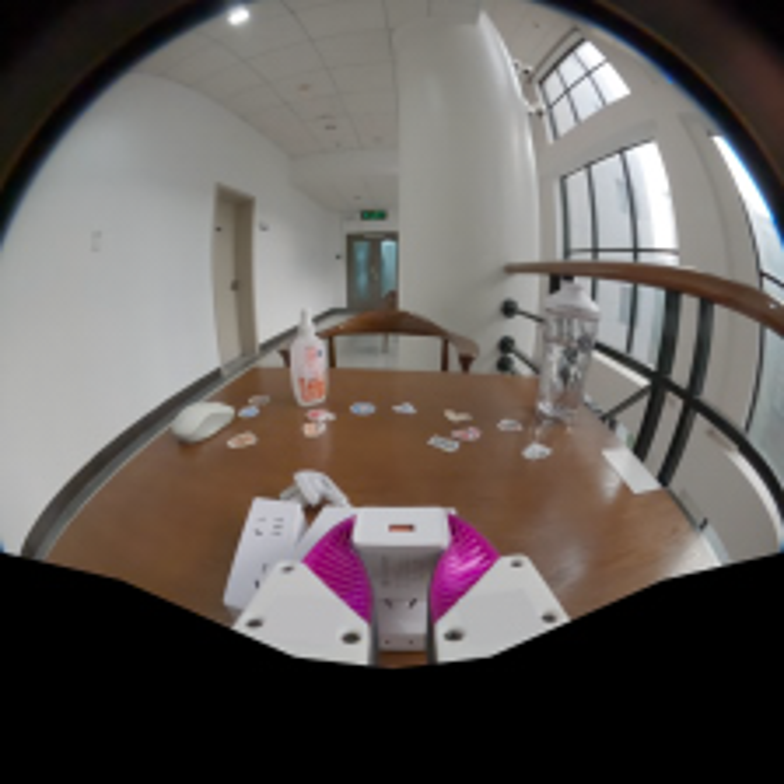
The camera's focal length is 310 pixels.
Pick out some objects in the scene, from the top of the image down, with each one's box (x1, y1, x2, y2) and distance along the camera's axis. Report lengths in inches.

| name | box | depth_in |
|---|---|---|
| clear water bottle | [536, 280, 598, 424] | 13.8 |
| white plastic bottle | [290, 308, 329, 406] | 17.7 |
| brown wooden chair | [280, 308, 480, 374] | 44.4 |
| white computer mouse | [172, 402, 234, 441] | 13.9 |
| small sticker | [522, 444, 553, 462] | 13.6 |
| white paper card | [602, 448, 662, 494] | 12.3 |
| white power strip | [224, 497, 304, 609] | 7.6 |

